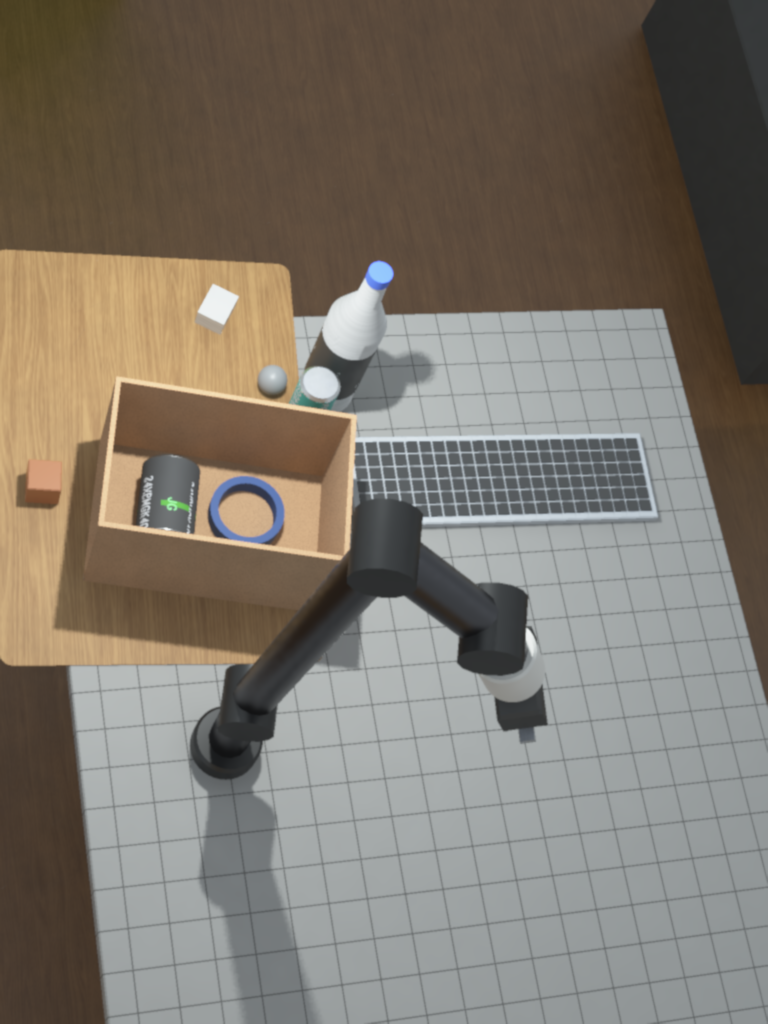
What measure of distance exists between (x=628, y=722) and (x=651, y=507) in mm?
313

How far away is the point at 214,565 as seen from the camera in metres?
2.177

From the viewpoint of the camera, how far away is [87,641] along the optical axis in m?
2.205

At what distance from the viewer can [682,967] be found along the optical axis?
7.310 feet

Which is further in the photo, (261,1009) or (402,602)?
(402,602)

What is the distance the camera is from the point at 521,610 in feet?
5.622

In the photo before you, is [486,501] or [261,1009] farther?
[486,501]

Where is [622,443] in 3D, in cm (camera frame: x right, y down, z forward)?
(33.3, -9.6, 250.8)

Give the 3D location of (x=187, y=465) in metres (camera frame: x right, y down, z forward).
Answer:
(-0.247, -0.058, 2.257)

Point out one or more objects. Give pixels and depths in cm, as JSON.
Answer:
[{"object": "ball", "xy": [272, 379], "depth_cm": 238.2}, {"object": "can", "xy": [168, 494], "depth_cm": 223.0}]

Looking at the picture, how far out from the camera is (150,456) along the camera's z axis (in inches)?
91.64

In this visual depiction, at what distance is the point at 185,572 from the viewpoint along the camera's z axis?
7.218 ft

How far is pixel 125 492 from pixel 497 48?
1822 millimetres

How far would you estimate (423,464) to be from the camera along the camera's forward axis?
7.915 feet

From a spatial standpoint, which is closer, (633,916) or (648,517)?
(633,916)

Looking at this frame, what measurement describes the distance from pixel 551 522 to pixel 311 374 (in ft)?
1.318

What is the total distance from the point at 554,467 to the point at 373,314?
0.387 m

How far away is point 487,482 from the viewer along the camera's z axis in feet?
7.959
